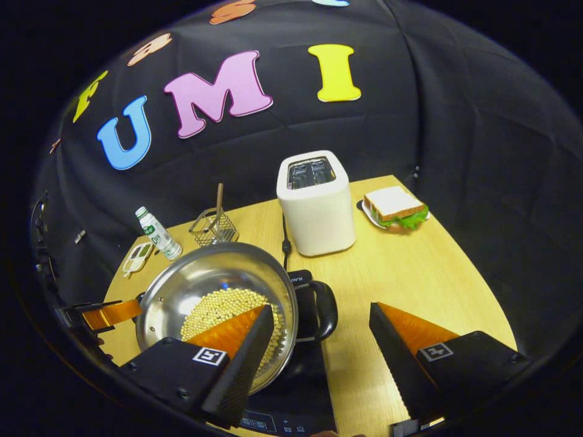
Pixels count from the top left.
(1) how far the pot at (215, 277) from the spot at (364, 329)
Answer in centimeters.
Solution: 24.6 centimeters
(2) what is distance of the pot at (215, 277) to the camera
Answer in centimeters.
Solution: 28.3 centimeters
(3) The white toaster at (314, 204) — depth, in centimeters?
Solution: 29.6 centimeters
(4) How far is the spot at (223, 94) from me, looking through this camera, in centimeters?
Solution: 51.1 centimeters
